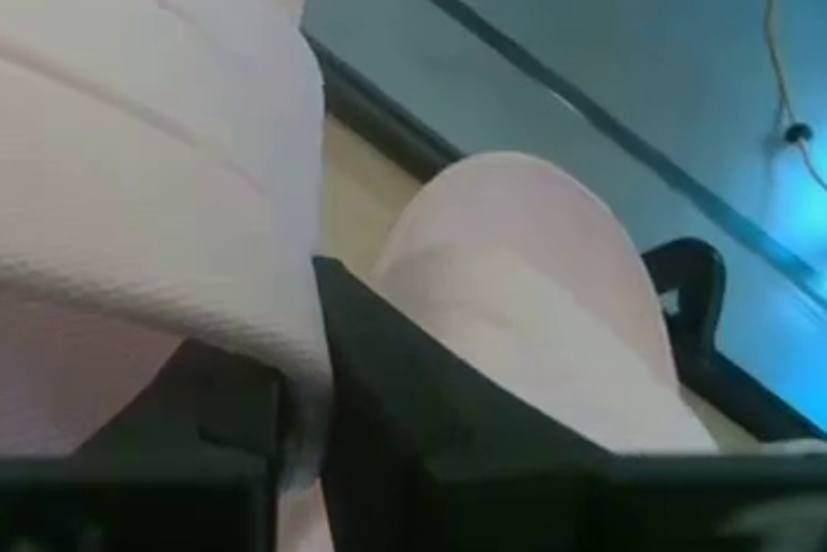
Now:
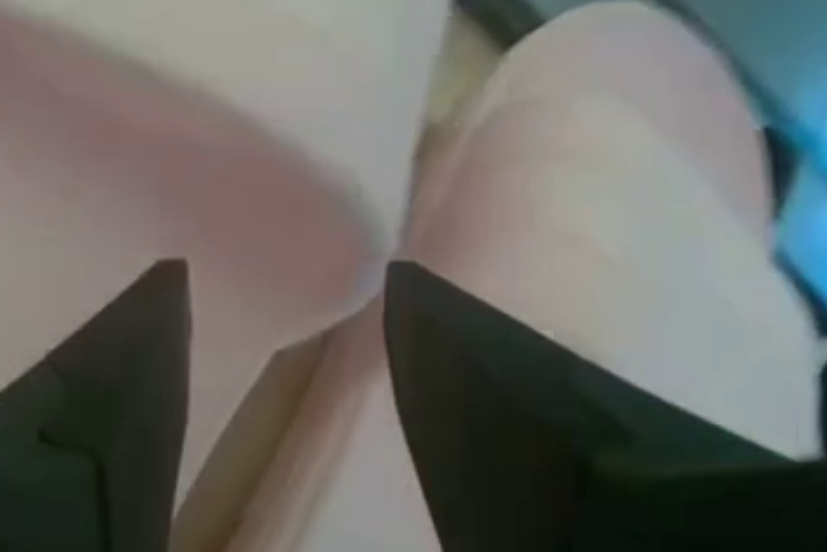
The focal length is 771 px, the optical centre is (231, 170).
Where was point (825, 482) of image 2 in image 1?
on the gripper
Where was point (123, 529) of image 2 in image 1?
on the gripper
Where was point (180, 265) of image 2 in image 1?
on the gripper
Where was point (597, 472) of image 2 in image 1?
on the gripper
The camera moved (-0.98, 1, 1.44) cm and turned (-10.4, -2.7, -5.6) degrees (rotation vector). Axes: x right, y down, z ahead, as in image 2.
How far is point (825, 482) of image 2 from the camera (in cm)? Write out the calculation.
Match in image 1: it moves with the camera, so can't triangulate
Depth by eye ≈ 3.9 cm
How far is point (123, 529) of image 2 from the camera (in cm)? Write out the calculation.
Match in image 1: it moves with the camera, so can't triangulate
Depth by eye ≈ 6.3 cm
